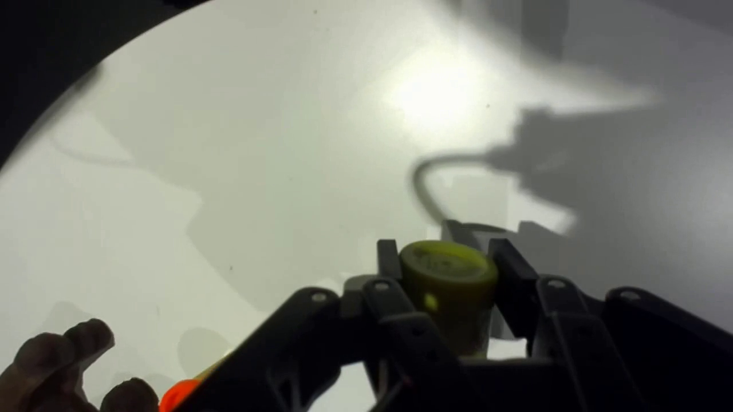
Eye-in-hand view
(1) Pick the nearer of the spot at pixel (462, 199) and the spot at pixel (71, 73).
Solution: The spot at pixel (462, 199).
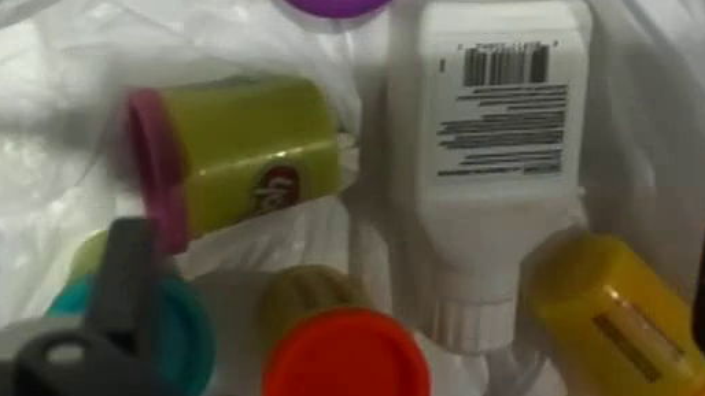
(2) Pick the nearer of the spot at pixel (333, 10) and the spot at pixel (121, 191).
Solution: The spot at pixel (333, 10).
